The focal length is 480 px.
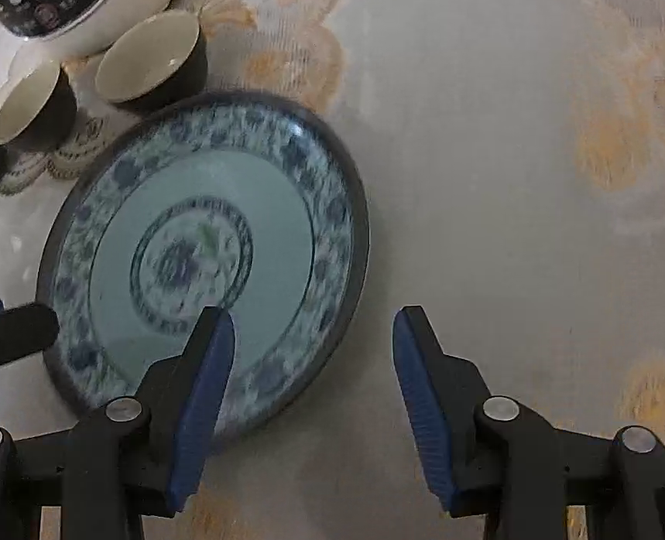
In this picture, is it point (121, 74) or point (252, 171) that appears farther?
point (121, 74)

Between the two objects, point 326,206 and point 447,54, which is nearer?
point 326,206

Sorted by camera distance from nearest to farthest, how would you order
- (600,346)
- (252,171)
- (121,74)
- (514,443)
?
1. (514,443)
2. (600,346)
3. (252,171)
4. (121,74)

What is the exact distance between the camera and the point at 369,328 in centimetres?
15.8

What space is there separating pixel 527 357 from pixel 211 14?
0.248m

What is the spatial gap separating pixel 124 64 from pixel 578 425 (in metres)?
0.254

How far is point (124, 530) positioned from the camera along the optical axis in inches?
2.16

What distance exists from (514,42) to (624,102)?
0.056m

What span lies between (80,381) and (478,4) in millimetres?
243

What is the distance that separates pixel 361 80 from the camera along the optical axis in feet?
0.642

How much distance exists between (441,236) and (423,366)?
0.073 metres

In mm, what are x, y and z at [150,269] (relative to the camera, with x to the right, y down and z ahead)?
(-74, 1, 185)

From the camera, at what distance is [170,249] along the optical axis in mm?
186

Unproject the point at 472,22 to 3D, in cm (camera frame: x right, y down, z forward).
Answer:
(6.6, -11.0, 19.0)

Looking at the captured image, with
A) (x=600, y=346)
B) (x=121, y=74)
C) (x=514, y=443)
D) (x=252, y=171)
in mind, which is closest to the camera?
(x=514, y=443)

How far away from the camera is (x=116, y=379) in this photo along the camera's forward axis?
0.557 feet

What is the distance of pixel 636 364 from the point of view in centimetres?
12.7

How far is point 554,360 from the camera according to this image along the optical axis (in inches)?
5.37

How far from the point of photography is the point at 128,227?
0.644ft

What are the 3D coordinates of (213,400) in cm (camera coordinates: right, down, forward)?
(-2.4, 2.8, 9.4)

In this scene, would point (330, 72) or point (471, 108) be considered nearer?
point (471, 108)

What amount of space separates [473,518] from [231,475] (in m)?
0.080

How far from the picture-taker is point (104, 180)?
7.99 inches
